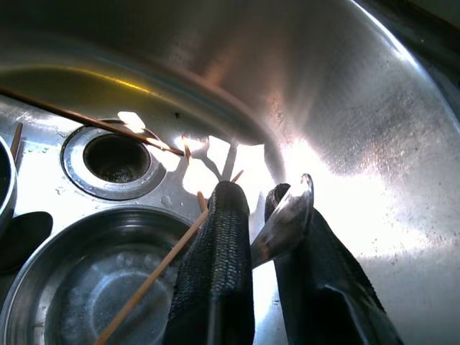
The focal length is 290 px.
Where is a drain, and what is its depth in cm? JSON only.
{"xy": [108, 164], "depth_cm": 32.8}
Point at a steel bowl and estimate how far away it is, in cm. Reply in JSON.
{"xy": [83, 273], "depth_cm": 24.4}
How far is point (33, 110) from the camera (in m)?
0.322
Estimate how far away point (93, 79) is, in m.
0.368
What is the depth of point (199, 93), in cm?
39.5
